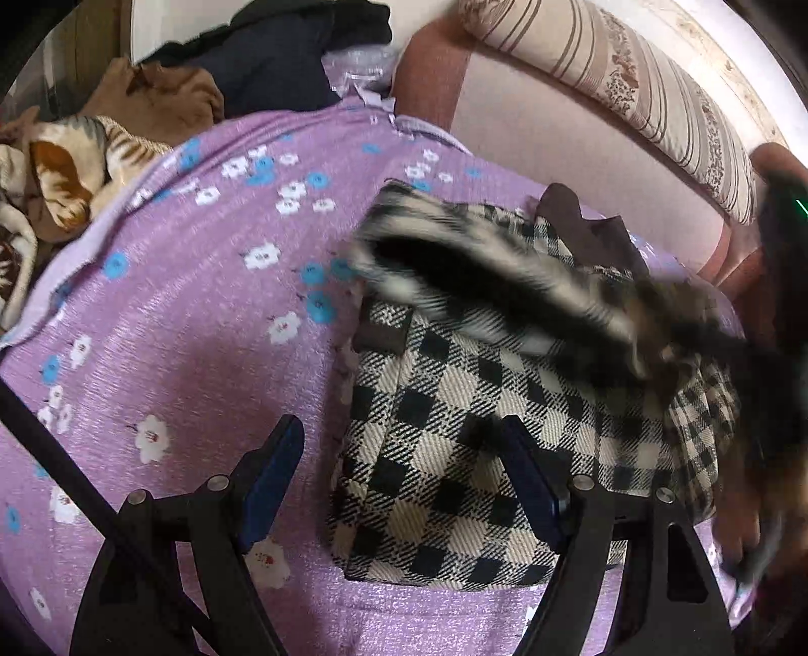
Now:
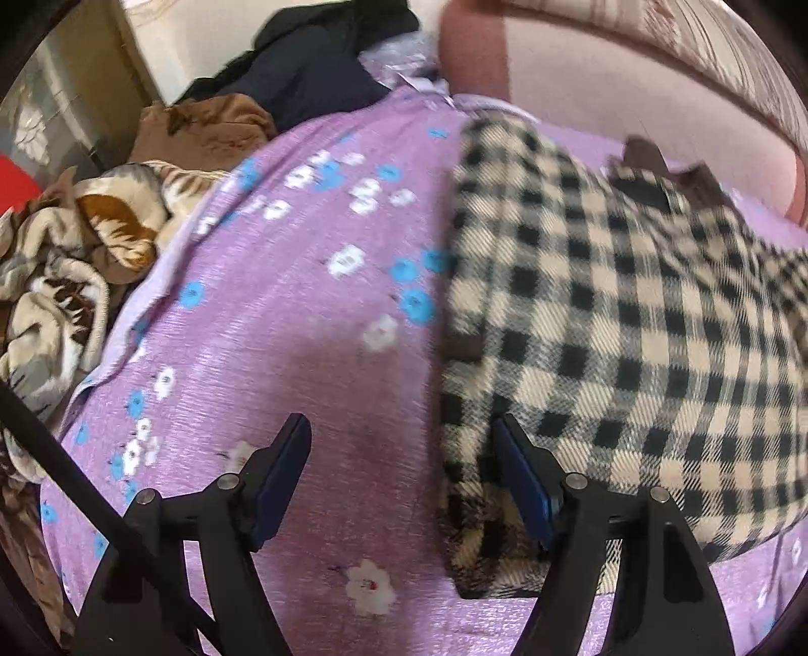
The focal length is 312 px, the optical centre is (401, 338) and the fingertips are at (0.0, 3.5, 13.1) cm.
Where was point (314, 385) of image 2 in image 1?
[221, 368]
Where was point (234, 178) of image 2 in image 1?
[176, 155]
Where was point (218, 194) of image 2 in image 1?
[158, 168]
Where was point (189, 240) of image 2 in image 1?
[122, 210]
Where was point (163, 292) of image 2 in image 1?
[91, 259]
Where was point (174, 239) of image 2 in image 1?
[110, 206]
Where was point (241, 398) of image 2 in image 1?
[153, 374]
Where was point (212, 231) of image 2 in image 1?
[145, 205]
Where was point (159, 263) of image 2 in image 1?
[92, 228]
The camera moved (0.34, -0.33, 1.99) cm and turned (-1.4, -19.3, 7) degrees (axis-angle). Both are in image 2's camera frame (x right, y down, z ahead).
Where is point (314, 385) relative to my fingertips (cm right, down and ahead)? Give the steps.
Match in image 1: (221, 368)
Lens distortion: too large to triangulate
Depth by eye ≈ 15.9 cm
Right of the camera ≈ -4.6 cm
Down from the camera ≈ 2.5 cm
From the fingertips = (right, down, depth) − fingertips = (-4.6, 2.5, 15.9) − (0.0, 3.5, 13.1) = (-4.6, -1.0, 2.8) cm
If I closed now, would that point be between the fingertips? no
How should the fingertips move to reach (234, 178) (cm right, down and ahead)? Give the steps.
Match in image 1: (176, 155)
Lens distortion: too large to triangulate
Depth by eye ≈ 23.4 cm
Right of the camera ≈ -15.7 cm
Down from the camera ≈ -15.0 cm
From the fingertips = (right, down, depth) − fingertips = (-15.7, -15.0, 23.4) − (0.0, 3.5, 13.1) = (-15.7, -18.5, 10.3) cm
If I closed now, would that point be between the fingertips? no
